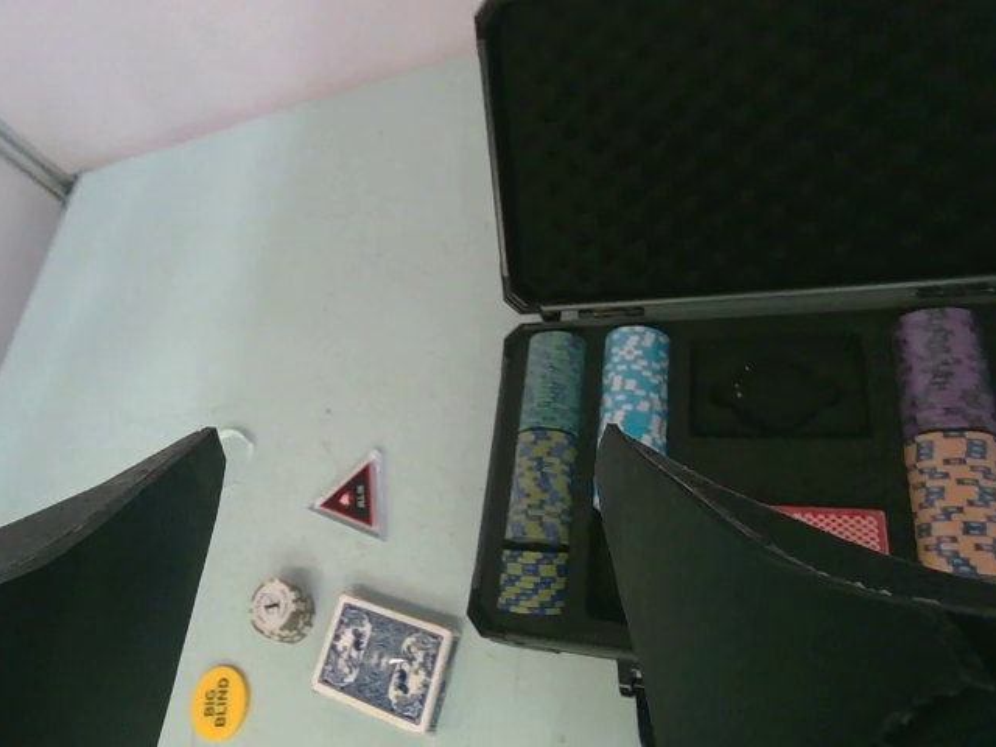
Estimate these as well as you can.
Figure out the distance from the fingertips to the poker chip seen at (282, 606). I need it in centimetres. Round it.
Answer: 38
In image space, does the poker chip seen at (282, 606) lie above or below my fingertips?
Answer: below
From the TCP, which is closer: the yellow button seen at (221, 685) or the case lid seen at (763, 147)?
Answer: case lid
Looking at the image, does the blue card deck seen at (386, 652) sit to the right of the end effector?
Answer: nope
